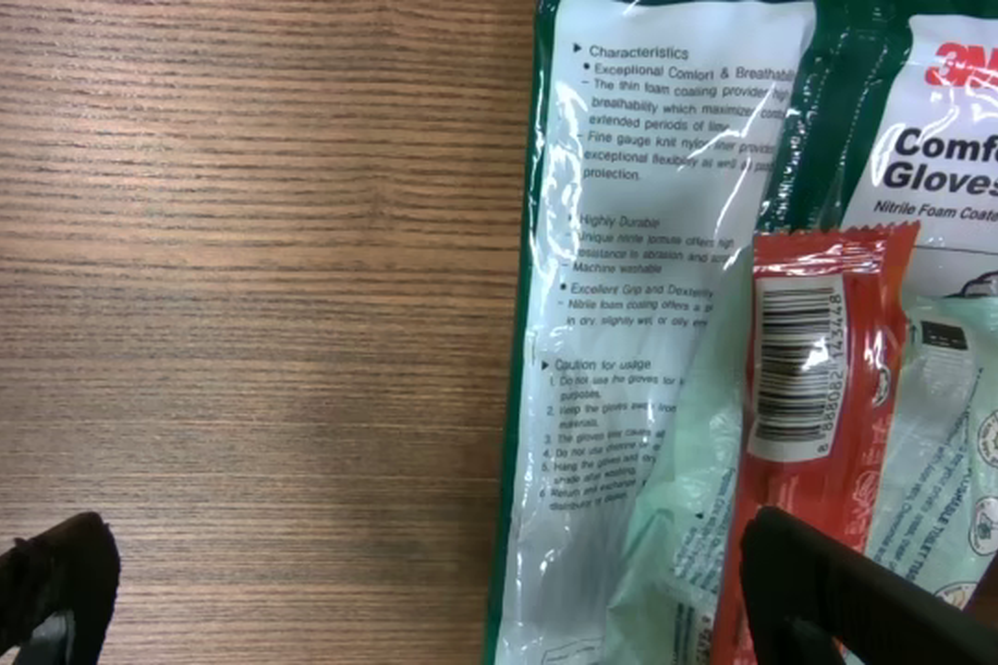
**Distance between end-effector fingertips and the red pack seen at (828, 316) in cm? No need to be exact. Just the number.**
8

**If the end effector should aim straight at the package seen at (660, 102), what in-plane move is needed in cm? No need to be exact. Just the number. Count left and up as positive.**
[-5, 6]

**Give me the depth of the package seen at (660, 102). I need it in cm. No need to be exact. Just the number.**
12

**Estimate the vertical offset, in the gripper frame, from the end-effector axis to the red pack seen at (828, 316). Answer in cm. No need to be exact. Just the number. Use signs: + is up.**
3

